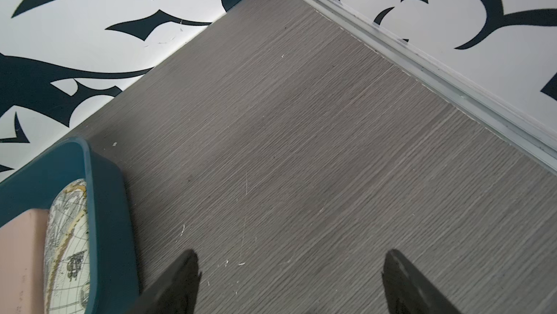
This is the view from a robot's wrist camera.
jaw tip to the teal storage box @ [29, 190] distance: 43.6 cm
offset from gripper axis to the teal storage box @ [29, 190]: 36.6 cm left, 13.8 cm down
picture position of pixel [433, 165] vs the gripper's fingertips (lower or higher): higher
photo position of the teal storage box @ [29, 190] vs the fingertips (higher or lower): higher
